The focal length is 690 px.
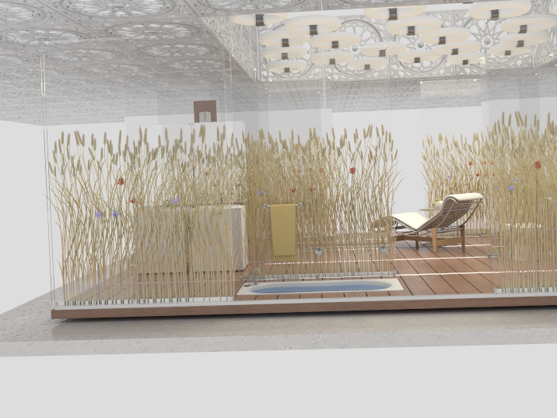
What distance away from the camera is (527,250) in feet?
21.4

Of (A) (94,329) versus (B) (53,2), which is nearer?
(B) (53,2)

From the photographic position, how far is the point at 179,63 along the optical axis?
6625 mm

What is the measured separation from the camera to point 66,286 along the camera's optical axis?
6.84 metres

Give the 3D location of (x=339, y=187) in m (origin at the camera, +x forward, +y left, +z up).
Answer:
(7.84, -0.69, 0.25)

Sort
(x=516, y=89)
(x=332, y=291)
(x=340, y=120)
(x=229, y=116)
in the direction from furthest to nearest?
(x=229, y=116), (x=340, y=120), (x=332, y=291), (x=516, y=89)

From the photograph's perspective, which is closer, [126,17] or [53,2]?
[53,2]

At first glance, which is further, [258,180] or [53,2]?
[258,180]

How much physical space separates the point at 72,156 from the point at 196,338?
2.20 metres

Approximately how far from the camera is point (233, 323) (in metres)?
6.56

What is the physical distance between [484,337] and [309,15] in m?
4.36

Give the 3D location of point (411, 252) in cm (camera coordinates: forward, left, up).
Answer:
(978, -189, -61)

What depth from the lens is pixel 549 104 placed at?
6.41 metres

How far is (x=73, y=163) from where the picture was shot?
22.2ft

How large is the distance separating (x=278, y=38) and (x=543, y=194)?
4.21 m

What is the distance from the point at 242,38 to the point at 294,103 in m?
3.06

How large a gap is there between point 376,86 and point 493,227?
2190 mm

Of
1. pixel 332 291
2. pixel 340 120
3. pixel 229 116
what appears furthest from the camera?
pixel 229 116

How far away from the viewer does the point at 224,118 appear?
663 centimetres

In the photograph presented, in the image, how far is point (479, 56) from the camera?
11.7m

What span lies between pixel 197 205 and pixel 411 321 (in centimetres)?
229

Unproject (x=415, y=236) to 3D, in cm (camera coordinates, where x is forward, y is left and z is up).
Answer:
(996, -197, -39)

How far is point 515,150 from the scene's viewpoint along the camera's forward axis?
254 inches
